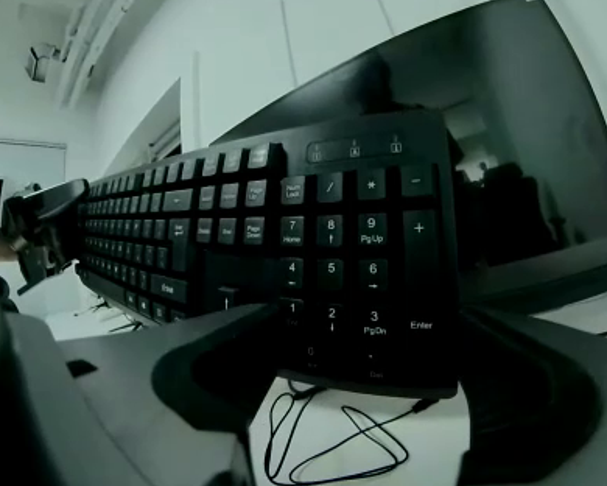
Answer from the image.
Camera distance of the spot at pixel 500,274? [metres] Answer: 0.206 m
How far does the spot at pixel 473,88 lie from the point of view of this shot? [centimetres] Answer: 17.6 cm
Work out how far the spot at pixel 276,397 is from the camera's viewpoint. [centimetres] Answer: 38.4 cm
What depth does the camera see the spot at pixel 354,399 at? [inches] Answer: 12.6 in
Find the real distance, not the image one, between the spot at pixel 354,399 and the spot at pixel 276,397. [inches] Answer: 5.4 in
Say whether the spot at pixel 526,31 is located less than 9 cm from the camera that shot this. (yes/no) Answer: no
